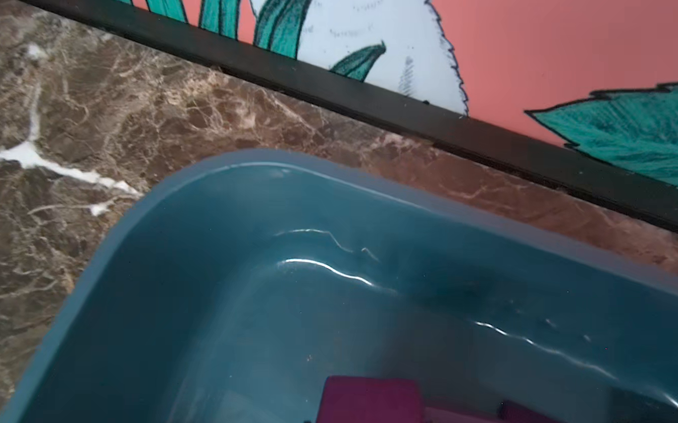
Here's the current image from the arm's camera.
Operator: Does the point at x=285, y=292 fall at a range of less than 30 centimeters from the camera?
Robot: Yes.
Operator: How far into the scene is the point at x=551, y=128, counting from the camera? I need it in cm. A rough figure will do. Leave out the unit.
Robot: 19
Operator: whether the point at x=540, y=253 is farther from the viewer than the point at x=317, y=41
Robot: No.
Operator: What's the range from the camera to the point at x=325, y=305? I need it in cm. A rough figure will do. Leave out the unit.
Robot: 15
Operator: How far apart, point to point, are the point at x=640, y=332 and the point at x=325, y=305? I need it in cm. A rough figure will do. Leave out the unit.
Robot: 12
